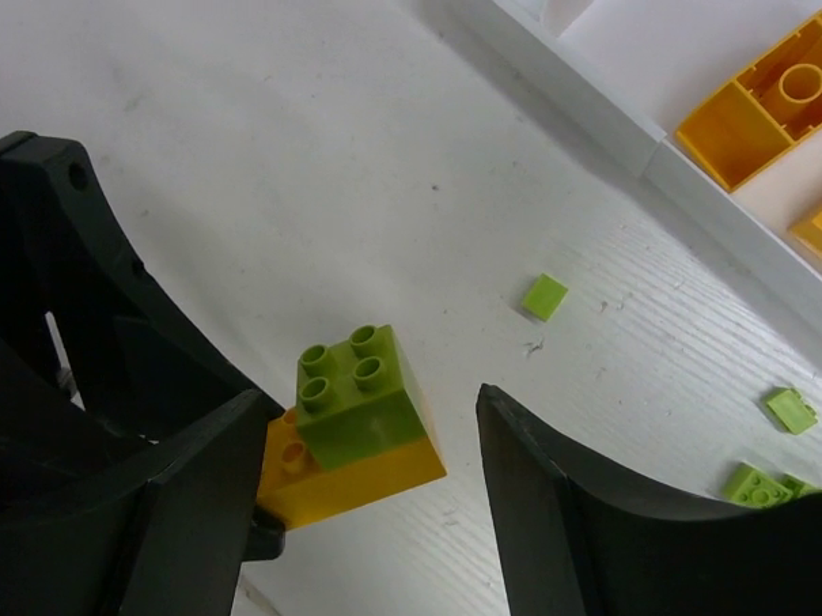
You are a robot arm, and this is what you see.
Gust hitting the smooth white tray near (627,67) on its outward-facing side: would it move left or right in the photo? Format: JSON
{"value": "left"}
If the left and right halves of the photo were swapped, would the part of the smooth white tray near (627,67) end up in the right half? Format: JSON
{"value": "no"}
